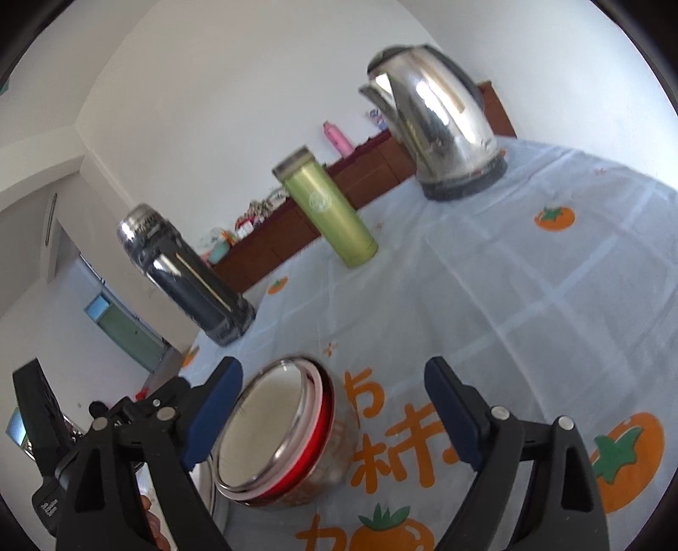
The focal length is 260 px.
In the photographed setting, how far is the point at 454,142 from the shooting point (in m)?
0.294

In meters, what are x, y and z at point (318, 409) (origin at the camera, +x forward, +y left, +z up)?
(0.136, 0.007, -0.067)

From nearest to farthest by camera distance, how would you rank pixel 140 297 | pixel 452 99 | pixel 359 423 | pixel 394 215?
pixel 359 423 → pixel 452 99 → pixel 394 215 → pixel 140 297

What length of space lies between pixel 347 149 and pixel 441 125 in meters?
1.955

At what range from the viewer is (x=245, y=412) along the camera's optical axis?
0.183 m

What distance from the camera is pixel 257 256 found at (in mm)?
2314

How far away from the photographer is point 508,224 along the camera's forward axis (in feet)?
0.747

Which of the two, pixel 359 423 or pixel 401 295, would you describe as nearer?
pixel 359 423

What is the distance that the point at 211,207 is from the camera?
2.414m

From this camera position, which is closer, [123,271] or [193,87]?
[193,87]

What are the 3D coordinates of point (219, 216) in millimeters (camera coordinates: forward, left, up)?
(2473, 1178, 770)

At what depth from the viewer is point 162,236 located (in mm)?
397

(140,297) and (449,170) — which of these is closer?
(449,170)

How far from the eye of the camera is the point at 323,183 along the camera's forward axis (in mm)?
325

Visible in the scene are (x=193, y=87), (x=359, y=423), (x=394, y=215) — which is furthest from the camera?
(x=193, y=87)

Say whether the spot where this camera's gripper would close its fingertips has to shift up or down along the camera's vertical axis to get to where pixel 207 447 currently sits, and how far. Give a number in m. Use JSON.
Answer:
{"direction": "down", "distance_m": 0.020}

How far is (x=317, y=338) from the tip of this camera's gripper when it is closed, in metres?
0.187

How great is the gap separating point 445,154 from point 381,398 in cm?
32.9

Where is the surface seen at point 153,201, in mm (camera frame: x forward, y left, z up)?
(2341, 2041, 1022)

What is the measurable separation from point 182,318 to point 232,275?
151.9 cm

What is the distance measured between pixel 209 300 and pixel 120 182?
318.3 centimetres

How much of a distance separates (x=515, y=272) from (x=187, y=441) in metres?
0.248

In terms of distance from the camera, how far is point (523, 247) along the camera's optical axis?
0.195 meters

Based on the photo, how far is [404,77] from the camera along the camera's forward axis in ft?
0.832

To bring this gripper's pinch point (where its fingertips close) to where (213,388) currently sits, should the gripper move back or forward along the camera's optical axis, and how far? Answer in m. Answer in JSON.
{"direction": "back", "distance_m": 0.042}

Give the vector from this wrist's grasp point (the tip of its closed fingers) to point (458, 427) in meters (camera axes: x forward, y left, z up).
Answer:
(-0.055, -0.044, -0.012)

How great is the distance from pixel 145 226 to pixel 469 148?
54.7 cm
